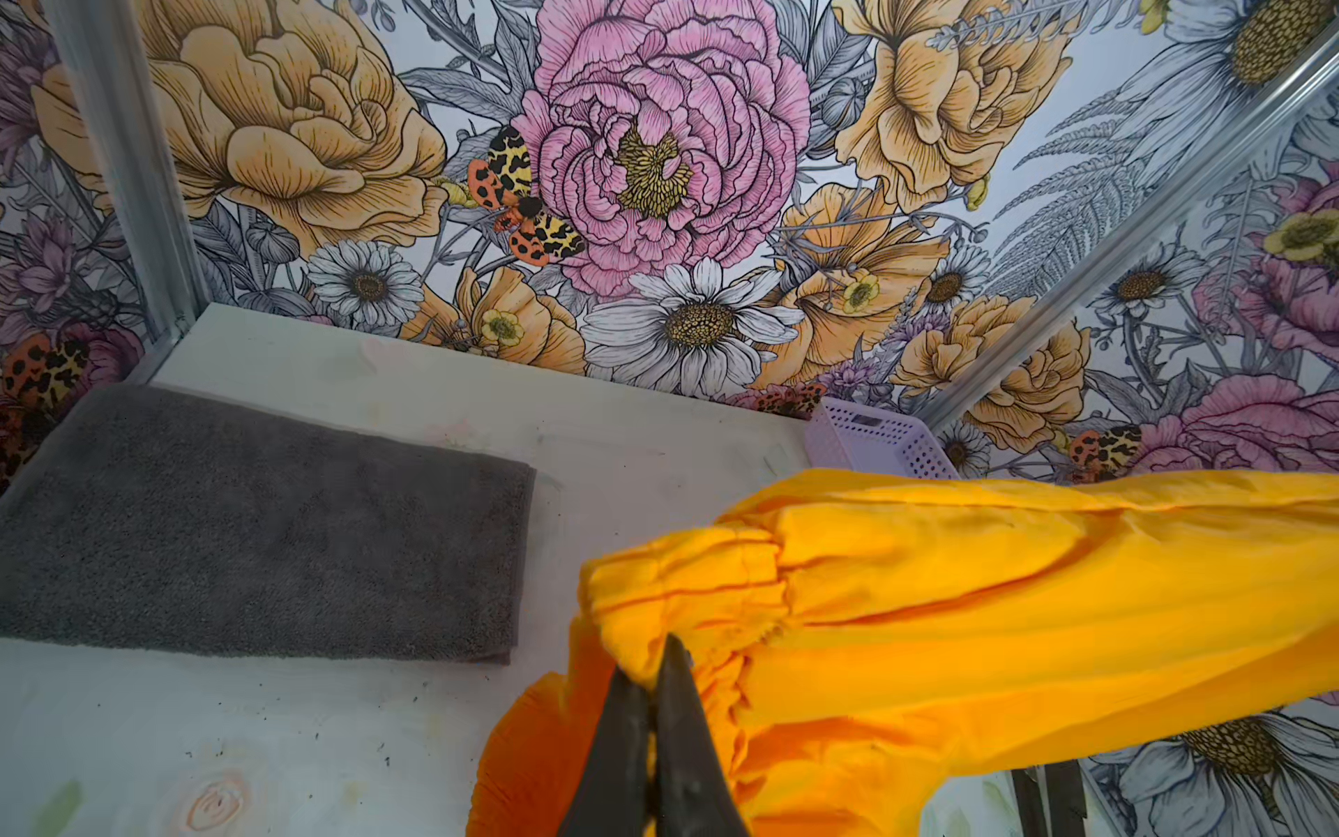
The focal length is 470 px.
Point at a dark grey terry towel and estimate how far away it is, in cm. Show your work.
Location: (206, 527)
Edge pixels: (254, 654), (272, 415)
Size in the image = √((272 - 254)² + (654 - 415)²) = 240 px
Real size ≈ 21.3 cm
Distance from the camera = focal length × real size / size in the image = 470 × 21.3 / 240 = 41.7 cm
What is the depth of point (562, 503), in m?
0.571
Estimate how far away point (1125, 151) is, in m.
0.630
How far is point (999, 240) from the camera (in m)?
0.700
